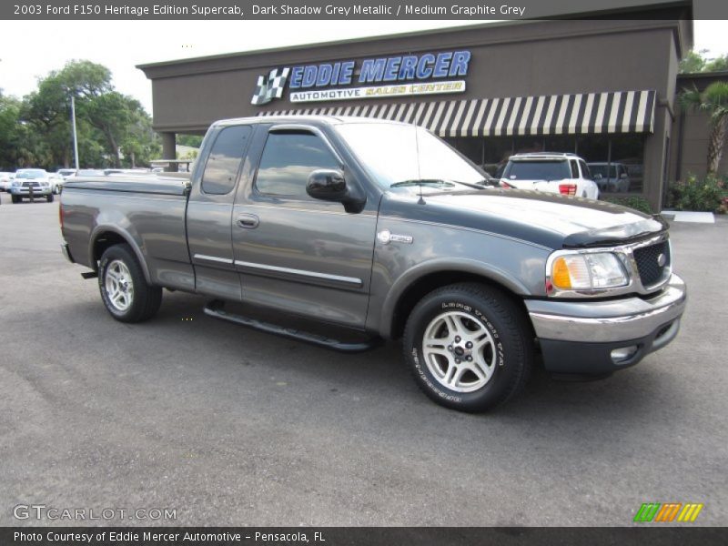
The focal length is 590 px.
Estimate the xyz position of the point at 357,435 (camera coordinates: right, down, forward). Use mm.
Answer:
(-41, 971, 3551)

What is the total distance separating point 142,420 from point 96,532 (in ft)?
3.71

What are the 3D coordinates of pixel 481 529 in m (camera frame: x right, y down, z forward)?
(0.53, 1.14, 2.65)

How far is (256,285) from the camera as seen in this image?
4750 millimetres

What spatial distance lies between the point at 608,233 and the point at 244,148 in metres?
2.94

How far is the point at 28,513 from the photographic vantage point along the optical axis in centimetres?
278

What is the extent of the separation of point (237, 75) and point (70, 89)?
54420 mm

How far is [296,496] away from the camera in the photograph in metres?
2.90

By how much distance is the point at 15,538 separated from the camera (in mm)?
2611

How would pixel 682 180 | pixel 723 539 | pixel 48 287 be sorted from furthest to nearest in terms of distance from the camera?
pixel 682 180 → pixel 48 287 → pixel 723 539

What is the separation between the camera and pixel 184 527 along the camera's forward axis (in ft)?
8.80

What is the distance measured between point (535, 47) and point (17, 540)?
18.9 m

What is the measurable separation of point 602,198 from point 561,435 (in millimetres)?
15859

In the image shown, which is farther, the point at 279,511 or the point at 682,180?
the point at 682,180

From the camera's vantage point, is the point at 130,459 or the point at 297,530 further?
the point at 130,459

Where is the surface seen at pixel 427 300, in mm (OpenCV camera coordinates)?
(410, 180, 3852)

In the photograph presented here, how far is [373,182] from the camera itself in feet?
13.5

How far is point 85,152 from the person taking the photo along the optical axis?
71.4 meters

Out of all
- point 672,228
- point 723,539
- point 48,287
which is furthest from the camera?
point 672,228

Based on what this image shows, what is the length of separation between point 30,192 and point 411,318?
30.6 metres

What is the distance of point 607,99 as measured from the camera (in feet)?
56.4

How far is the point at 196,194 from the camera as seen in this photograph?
5.11 meters

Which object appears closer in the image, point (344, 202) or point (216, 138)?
point (344, 202)
